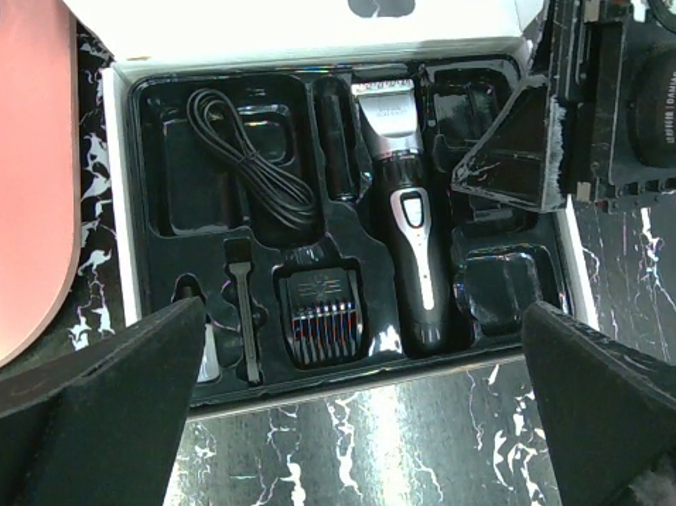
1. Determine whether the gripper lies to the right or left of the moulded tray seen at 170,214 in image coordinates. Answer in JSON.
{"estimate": "right"}
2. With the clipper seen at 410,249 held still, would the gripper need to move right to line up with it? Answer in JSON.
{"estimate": true}
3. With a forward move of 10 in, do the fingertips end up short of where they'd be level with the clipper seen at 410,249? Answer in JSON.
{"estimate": false}
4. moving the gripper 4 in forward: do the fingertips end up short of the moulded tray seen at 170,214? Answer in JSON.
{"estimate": true}
